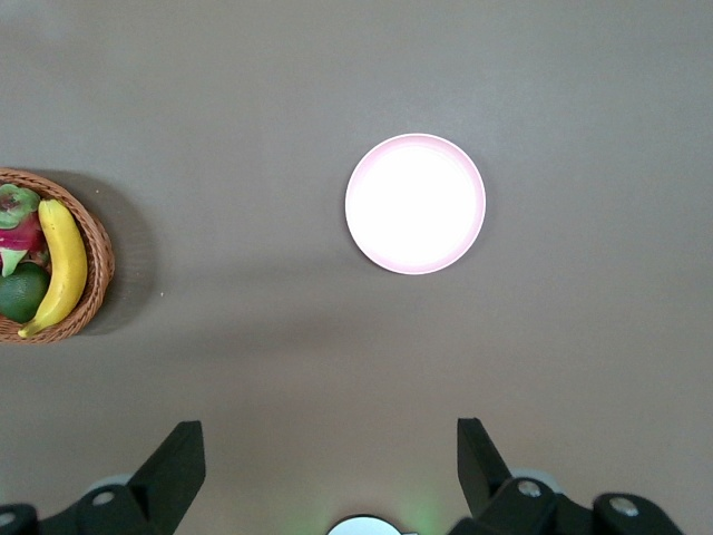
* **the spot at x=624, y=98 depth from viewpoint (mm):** 594
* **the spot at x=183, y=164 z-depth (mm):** 632
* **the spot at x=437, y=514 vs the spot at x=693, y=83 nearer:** spot at x=693, y=83
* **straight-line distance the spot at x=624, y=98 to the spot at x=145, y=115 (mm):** 680
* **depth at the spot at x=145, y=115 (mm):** 621
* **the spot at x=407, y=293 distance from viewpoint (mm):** 655
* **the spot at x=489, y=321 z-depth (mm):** 659
